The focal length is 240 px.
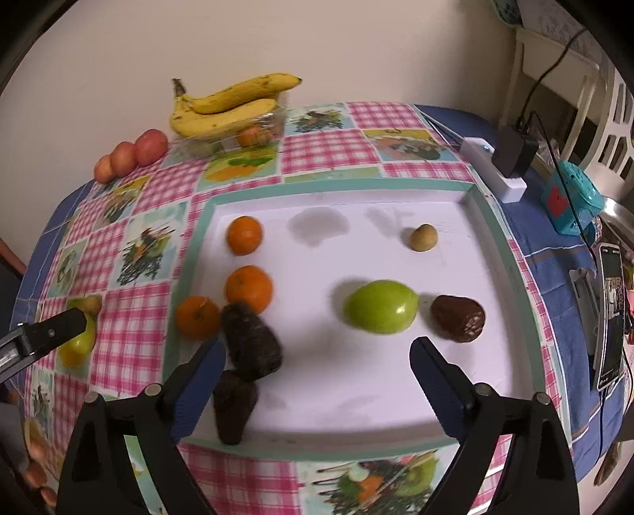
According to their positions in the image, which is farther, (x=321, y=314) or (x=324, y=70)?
(x=324, y=70)

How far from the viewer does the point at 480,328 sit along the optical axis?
0.463 feet

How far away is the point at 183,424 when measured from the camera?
0.062 meters

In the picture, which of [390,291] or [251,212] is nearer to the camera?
[390,291]

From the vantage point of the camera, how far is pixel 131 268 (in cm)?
23.9

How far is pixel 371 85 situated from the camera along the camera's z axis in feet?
1.195

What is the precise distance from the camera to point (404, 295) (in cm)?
15.2

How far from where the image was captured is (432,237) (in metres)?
0.192

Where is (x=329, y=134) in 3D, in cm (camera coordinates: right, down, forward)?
(2.2, -21.2, 33.2)

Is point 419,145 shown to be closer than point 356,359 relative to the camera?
No

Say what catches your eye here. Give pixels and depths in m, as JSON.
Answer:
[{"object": "white green-rimmed tray", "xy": [491, 246], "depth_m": 0.191}]

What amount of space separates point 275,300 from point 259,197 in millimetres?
111

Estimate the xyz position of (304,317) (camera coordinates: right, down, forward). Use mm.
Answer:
(-9, 35, 187)

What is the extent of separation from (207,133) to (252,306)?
0.886 ft

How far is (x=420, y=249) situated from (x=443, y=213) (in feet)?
0.209

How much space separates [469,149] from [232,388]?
0.394 metres

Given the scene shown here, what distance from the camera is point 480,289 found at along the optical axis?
18.1 cm

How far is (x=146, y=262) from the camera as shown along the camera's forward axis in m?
0.241
